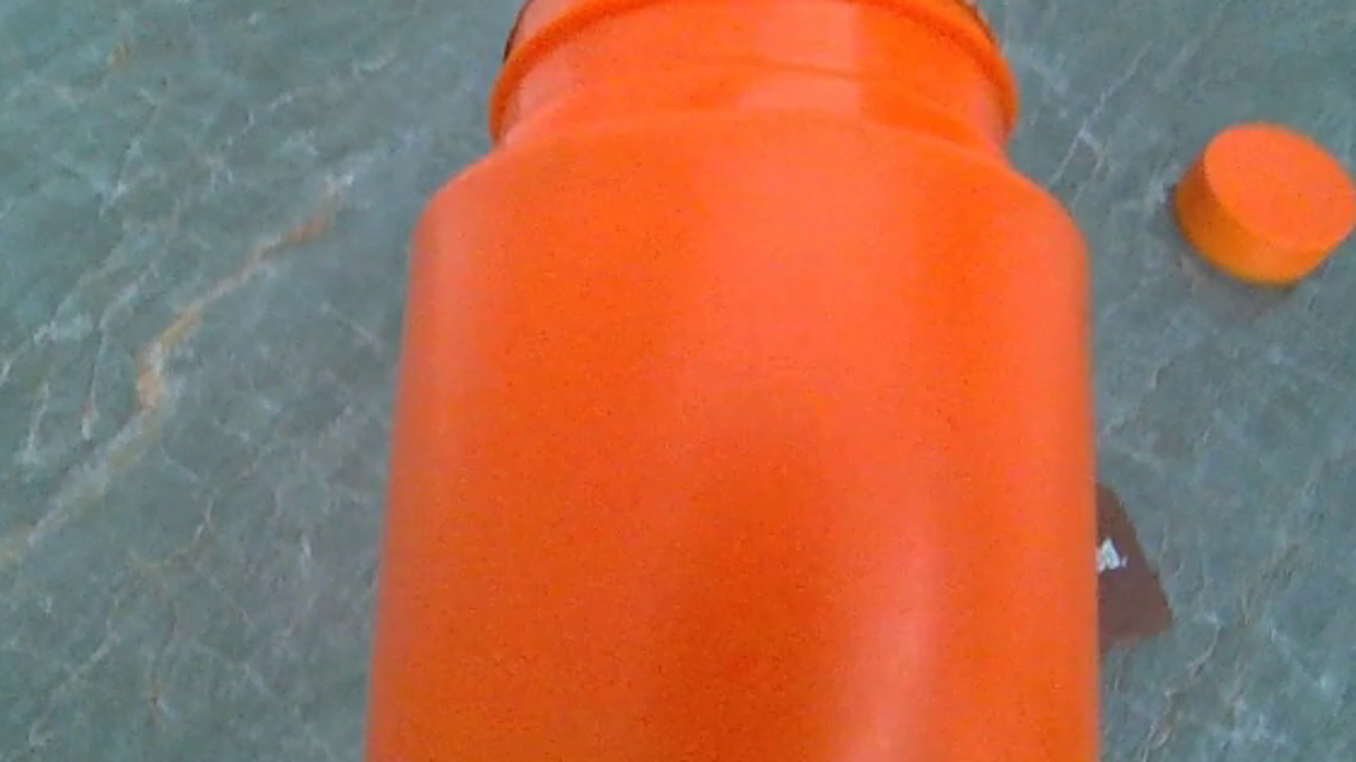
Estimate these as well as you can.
Should the camera pan right to bring the cap at [1267, 201] to the centre of the shot?
1) yes 2) no

1) yes

To move the cap at [1267, 201] to the centre of the picture, should it be slid right or left?
1) left 2) right

1) left

